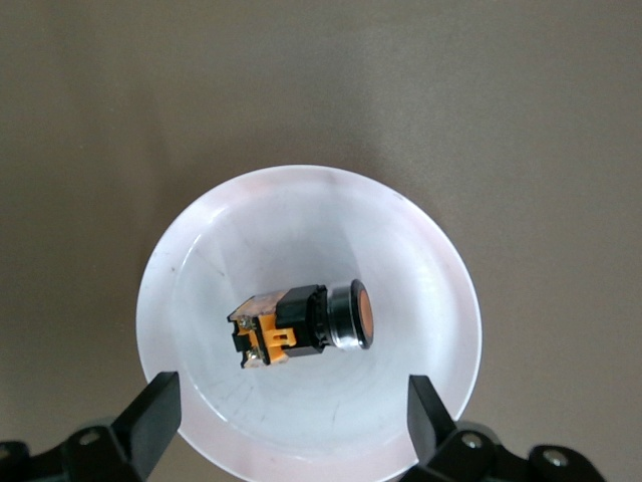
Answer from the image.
the orange switch at pixel (x=301, y=323) vertical alignment error from the gripper axis, hand camera:
19 mm up
range to the orange switch at pixel (x=301, y=323):
183 mm
